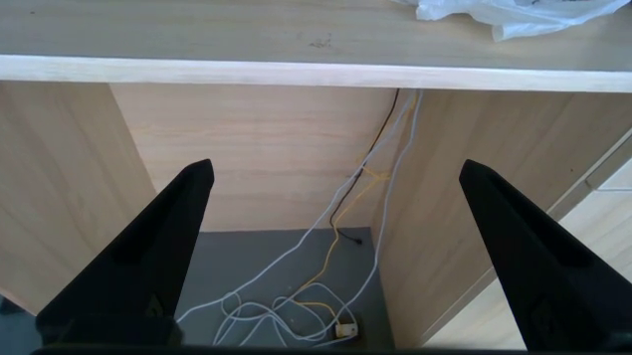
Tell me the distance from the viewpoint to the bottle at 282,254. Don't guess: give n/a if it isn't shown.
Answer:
n/a
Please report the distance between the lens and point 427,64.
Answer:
24.3 cm
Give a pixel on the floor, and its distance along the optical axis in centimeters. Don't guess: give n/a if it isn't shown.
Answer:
255,266, 111.9 cm
